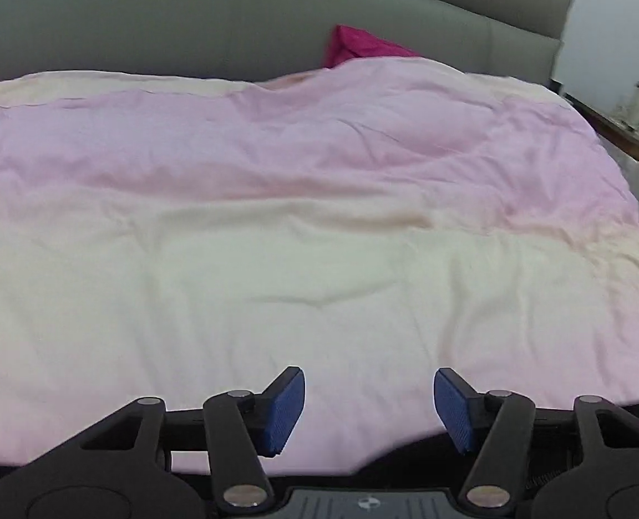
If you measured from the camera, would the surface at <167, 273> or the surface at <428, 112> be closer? surface at <167, 273>
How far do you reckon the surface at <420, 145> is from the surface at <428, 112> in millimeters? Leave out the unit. 76
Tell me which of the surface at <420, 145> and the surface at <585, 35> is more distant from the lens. surface at <585, 35>
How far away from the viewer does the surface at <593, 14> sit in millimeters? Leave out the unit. 1078
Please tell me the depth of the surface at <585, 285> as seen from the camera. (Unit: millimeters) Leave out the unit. 477
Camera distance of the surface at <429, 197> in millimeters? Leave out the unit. 512
